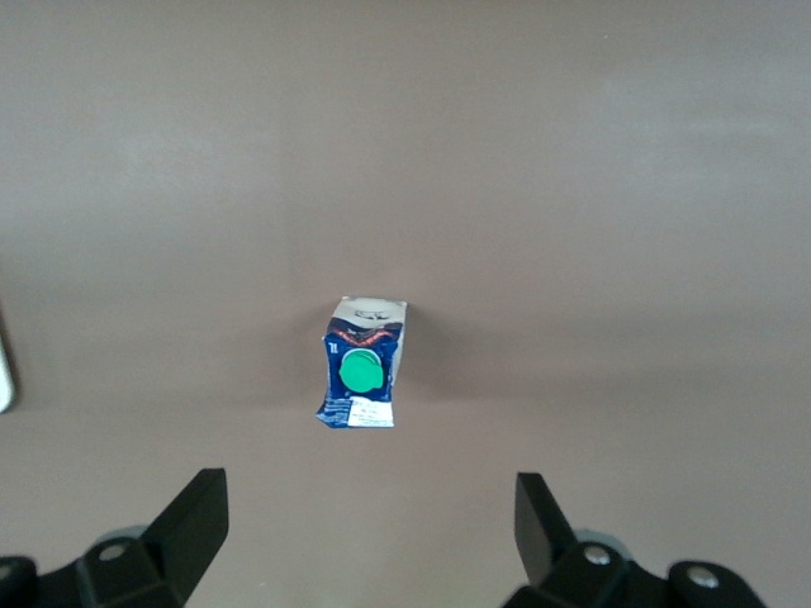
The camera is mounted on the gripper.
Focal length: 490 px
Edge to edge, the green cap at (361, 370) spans 1.4 inches.
